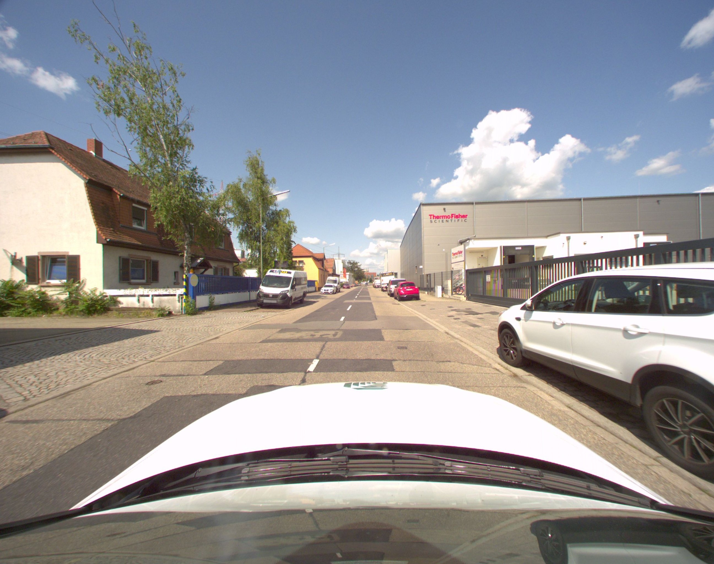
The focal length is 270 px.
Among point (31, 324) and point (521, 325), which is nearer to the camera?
point (521, 325)

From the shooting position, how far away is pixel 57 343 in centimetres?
678

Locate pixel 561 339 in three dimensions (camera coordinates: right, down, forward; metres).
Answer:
(2.63, 0.77, 3.51)

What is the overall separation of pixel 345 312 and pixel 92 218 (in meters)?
13.4

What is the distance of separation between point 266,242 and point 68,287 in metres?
12.1

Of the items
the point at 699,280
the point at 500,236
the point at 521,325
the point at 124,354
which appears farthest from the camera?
the point at 500,236

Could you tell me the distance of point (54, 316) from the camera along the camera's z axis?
12.5 m

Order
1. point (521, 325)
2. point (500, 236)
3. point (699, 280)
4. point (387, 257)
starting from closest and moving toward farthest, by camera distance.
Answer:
point (699, 280), point (521, 325), point (500, 236), point (387, 257)

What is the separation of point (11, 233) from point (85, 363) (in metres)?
15.1

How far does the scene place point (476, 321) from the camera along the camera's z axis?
369 inches

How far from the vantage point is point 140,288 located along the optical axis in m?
13.3

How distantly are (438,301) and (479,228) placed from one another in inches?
662

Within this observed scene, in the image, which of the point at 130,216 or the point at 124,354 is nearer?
the point at 124,354

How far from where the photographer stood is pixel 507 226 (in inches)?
1224

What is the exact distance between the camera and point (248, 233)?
23673 millimetres

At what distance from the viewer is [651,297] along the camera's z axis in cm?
252

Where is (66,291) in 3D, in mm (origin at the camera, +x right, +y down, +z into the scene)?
(-14201, 539, 12849)

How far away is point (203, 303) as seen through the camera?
14055 mm

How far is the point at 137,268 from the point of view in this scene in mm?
15585

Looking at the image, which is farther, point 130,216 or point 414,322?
point 130,216

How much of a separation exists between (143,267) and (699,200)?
52436mm

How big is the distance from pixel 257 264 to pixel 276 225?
3910 millimetres

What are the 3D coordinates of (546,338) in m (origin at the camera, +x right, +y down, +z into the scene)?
(2.66, 0.82, 3.84)
